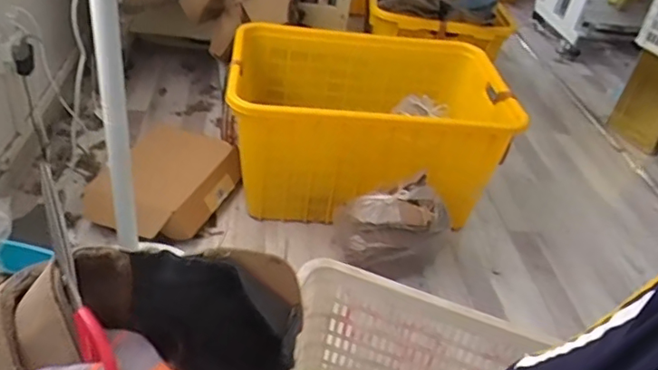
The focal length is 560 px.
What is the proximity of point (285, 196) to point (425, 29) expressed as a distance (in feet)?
2.479

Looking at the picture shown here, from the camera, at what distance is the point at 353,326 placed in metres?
1.078

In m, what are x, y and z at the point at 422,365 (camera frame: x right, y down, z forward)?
(0.176, 0.338, 1.048)

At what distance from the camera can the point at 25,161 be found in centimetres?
159.1

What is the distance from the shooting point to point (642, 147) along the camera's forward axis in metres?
2.224

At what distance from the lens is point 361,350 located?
1.106 metres

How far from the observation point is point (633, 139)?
222.8 centimetres

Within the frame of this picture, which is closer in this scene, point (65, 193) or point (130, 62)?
point (65, 193)

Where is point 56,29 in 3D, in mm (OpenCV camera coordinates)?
(-717, -409, 1471)

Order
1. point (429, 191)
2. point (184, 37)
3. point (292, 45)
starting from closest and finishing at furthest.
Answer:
point (429, 191), point (292, 45), point (184, 37)

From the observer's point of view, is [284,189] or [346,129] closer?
[346,129]

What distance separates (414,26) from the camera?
182.6 centimetres

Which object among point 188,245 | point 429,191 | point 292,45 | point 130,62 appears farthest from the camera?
point 130,62

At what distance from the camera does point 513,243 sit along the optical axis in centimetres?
161.4

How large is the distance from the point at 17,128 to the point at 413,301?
48.90 inches

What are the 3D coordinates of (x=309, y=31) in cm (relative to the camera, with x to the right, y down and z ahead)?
(-5.6, -44.4, 161.5)

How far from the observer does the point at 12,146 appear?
156.1cm

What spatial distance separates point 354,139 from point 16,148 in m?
0.961

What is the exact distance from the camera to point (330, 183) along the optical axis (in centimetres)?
148.6

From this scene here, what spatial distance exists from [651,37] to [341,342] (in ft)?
5.696

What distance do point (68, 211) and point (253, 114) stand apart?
670mm

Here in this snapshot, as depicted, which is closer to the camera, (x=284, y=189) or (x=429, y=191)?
(x=429, y=191)

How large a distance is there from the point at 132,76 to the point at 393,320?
1.642 m
